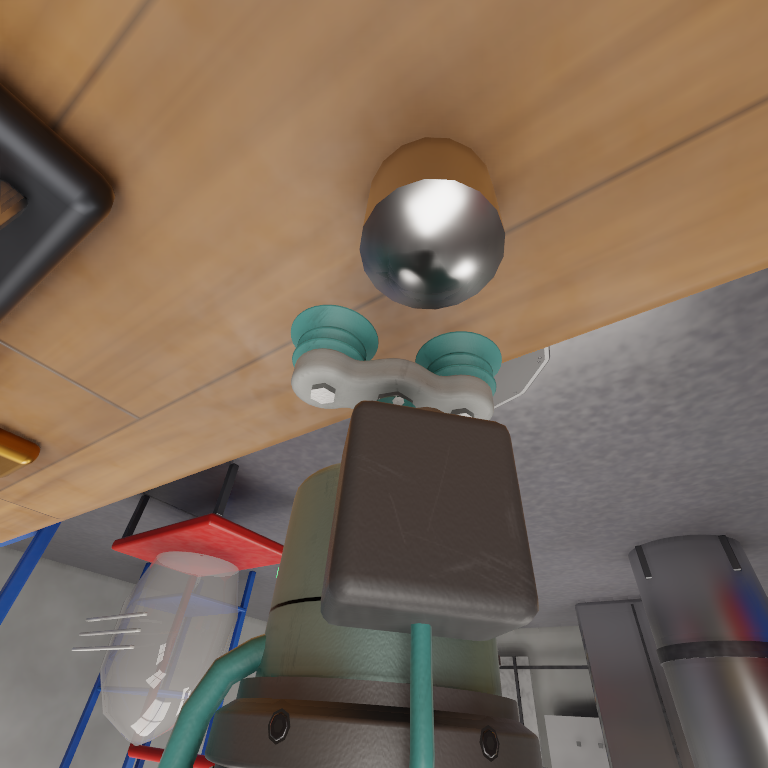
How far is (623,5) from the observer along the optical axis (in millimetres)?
120

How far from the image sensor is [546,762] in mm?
4008

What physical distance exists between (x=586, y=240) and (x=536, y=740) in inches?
6.89

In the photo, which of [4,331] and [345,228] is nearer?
[345,228]

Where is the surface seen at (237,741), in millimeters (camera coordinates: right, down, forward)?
(-23, 56, 64)

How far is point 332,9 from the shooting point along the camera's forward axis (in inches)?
4.92

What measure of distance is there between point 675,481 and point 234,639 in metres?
3.374

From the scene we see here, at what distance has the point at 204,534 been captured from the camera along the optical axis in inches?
78.89

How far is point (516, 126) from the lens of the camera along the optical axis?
146 millimetres

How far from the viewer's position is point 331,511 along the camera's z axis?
89 millimetres

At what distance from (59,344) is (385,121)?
237 millimetres

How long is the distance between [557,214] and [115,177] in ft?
0.607

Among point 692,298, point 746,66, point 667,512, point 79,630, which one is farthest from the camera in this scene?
point 79,630

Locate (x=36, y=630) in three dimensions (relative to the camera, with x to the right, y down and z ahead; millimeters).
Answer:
(-3082, 2186, 3587)

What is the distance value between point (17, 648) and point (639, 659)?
5.213 metres

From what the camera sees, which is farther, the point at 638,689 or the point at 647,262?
the point at 638,689

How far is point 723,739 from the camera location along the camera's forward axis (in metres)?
1.952

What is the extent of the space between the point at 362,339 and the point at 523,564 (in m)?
0.098

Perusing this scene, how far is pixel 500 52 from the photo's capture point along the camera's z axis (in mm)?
130

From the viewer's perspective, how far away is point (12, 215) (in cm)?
14.8

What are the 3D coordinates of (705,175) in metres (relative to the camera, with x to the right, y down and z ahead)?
(0.122, -0.079, 0.154)

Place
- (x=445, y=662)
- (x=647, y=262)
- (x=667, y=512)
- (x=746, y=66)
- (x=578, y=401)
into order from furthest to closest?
(x=667, y=512), (x=578, y=401), (x=647, y=262), (x=746, y=66), (x=445, y=662)

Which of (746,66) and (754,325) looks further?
(754,325)
